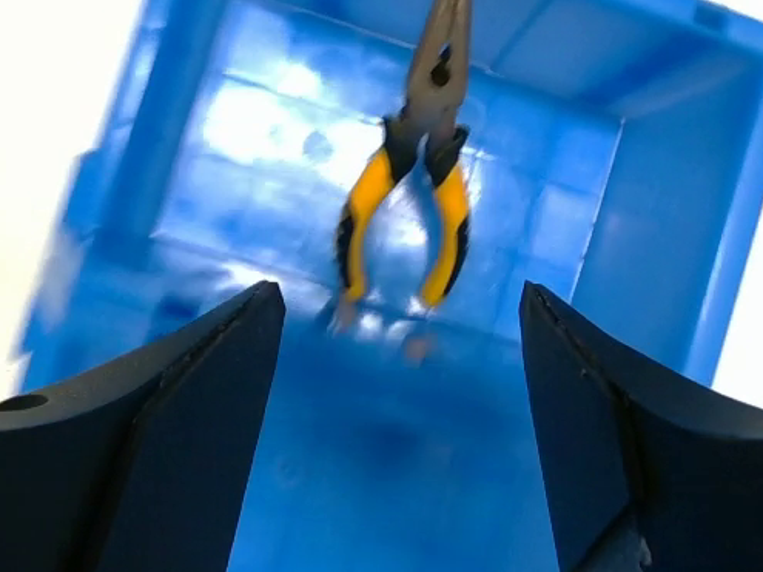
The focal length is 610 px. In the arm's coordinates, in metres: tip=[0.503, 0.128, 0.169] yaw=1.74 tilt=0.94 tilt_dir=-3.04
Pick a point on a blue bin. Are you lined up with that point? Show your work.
Blue bin: pixel (672, 207)
Going straight down, the gripper lands at: (383, 279)
Error right in the image ≈ 0.112 m
Error up in the image ≈ 0.032 m
Image right, in the arm's axes = (cos(yaw), sin(yaw)) = (cos(1.74), sin(1.74)) = (-0.168, 0.986)
Image up, in the arm's axes = (-sin(yaw), cos(yaw)) = (-0.986, -0.168)
Move = error right × image right + error up × image up = 0.112 × (-0.168, 0.986) + 0.032 × (-0.986, -0.168) = (-0.050, 0.105) m
New position = tip + move = (0.503, 0.128) + (-0.050, 0.105) = (0.453, 0.233) m
Length of the move = √((-0.050)² + 0.105²) = 0.116 m
Lined up (within 0.02 m)? 0.116 ≥ 0.02, so no
